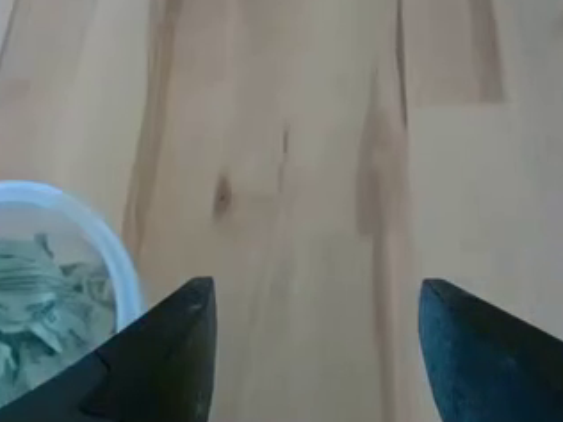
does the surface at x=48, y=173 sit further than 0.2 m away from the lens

Yes

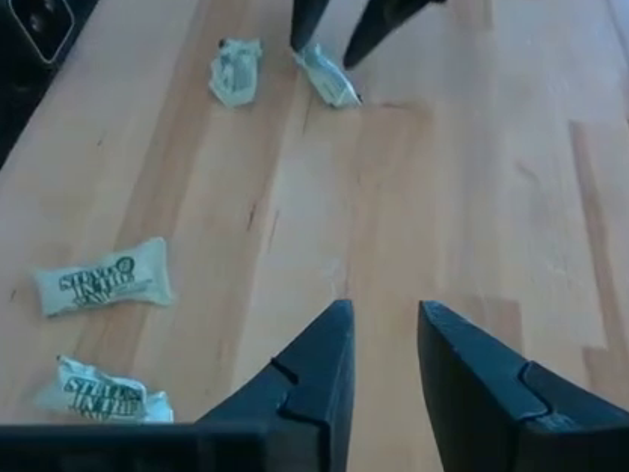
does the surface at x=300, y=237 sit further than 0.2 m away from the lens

Yes

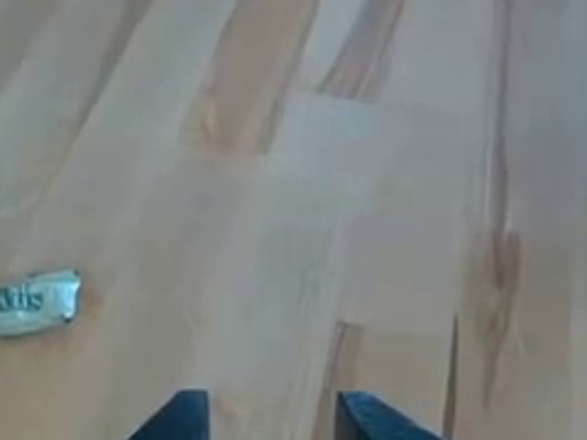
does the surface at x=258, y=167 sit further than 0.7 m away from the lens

No

